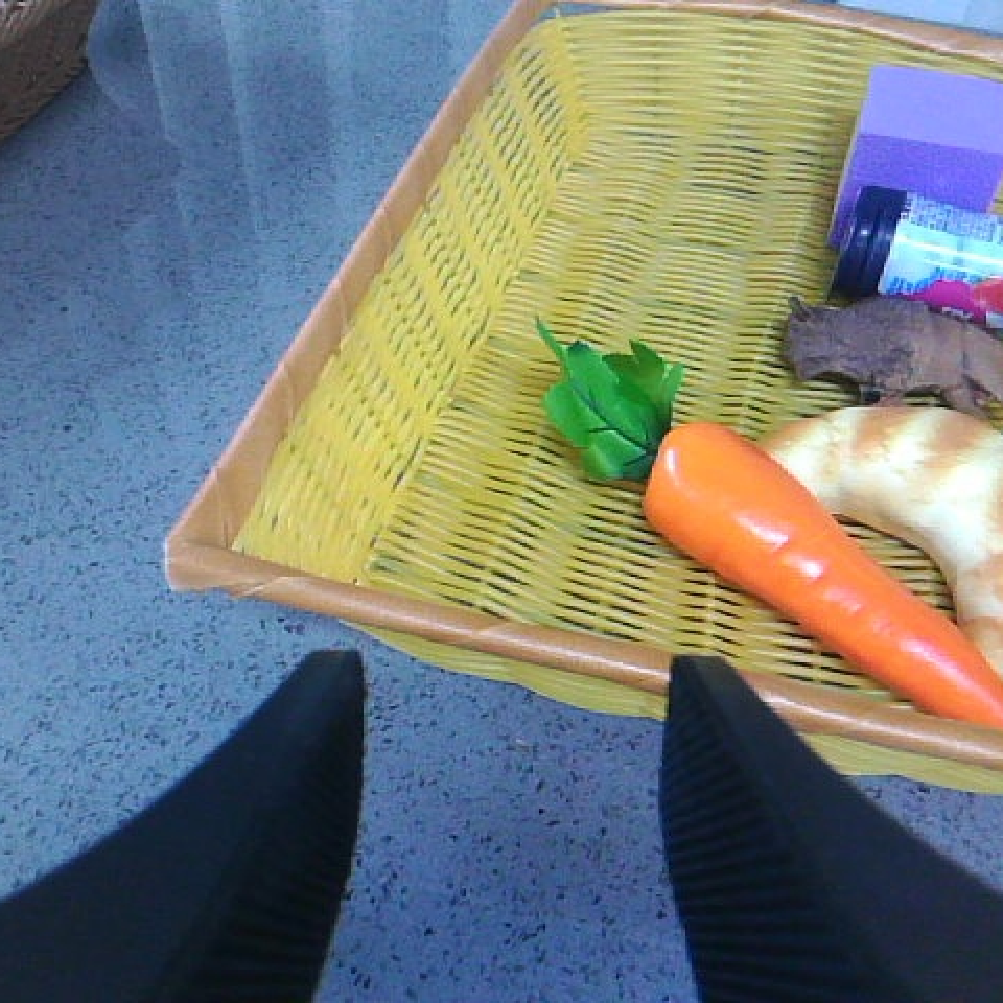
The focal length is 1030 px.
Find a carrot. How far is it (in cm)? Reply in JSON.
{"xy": [815, 575], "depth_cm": 30.3}
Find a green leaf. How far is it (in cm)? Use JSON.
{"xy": [607, 408], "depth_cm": 34.5}
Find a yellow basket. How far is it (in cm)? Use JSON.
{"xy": [421, 607], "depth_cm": 23.8}
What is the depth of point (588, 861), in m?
0.280
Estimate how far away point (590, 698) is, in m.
0.285
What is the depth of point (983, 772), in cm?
25.0
